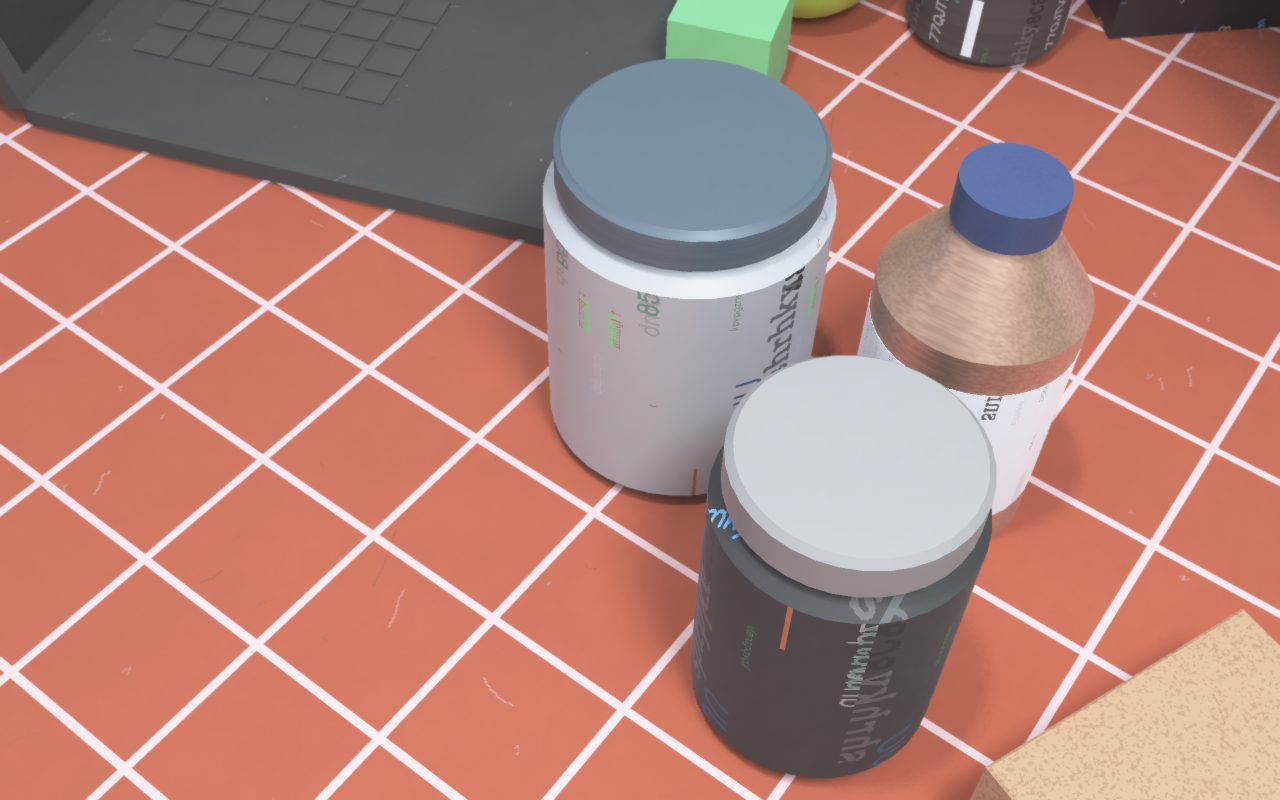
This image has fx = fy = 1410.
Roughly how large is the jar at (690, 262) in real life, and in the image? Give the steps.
Physical span ≈ 13.4 cm
Edge pixels: (690, 58), (690, 494)
Span in pixels = 494 - 58 = 436 px
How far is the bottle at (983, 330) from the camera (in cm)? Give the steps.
Physical span ≈ 5.9 cm
Edge pixels: (872, 286), (1073, 366)
Span in pixels = √((1073 - 872)² + (366 - 286)²) = 216 px
Distance from the camera = focal length × physical span / span in pixels = 1410 × 5.9 / 216 = 38.5 cm
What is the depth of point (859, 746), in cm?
37.6
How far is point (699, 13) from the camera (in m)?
0.56
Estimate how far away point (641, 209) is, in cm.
37.3
